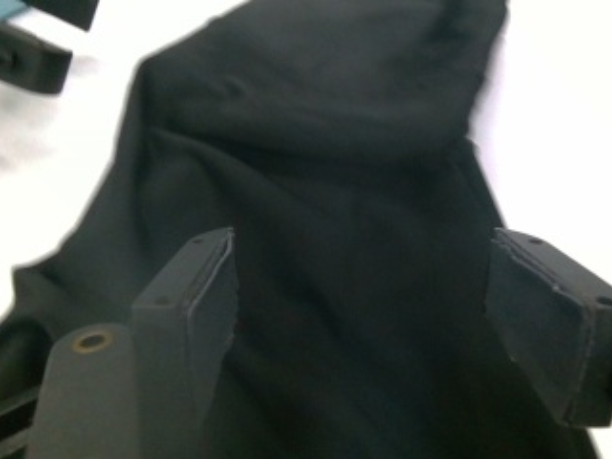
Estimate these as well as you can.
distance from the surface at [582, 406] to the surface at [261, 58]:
231 millimetres
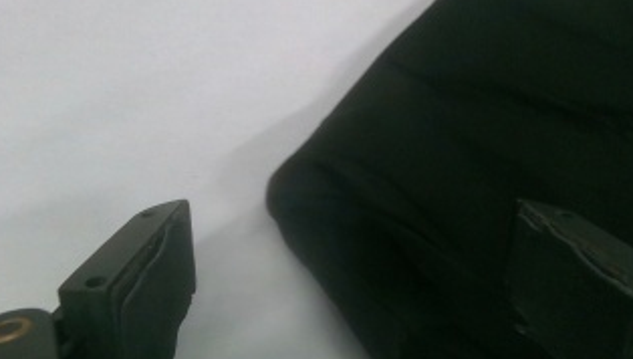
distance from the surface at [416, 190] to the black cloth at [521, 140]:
57 millimetres
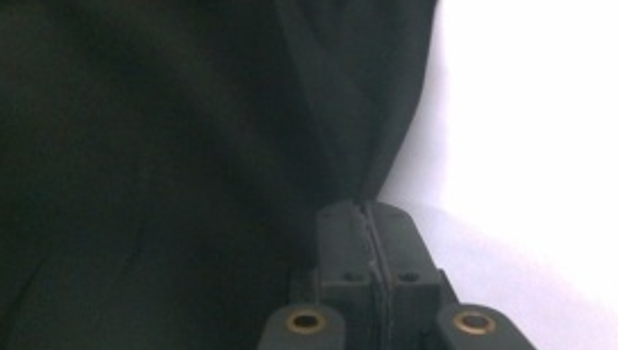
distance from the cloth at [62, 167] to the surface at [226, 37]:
59 millimetres
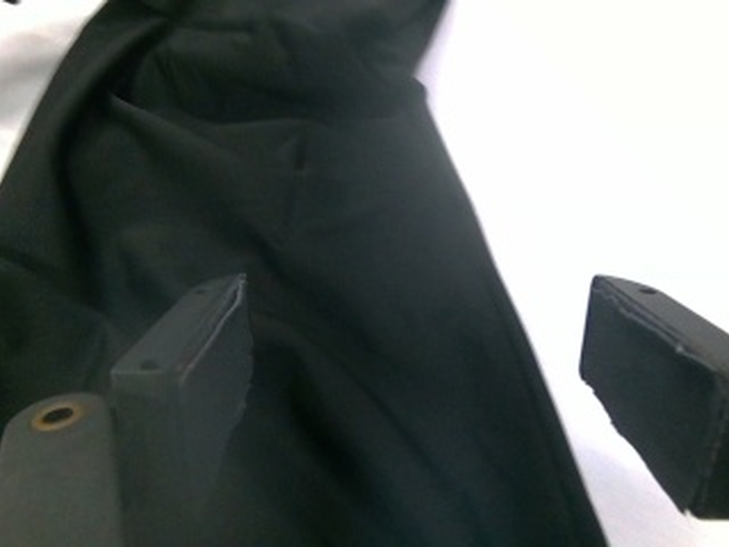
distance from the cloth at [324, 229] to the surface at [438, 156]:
57 millimetres
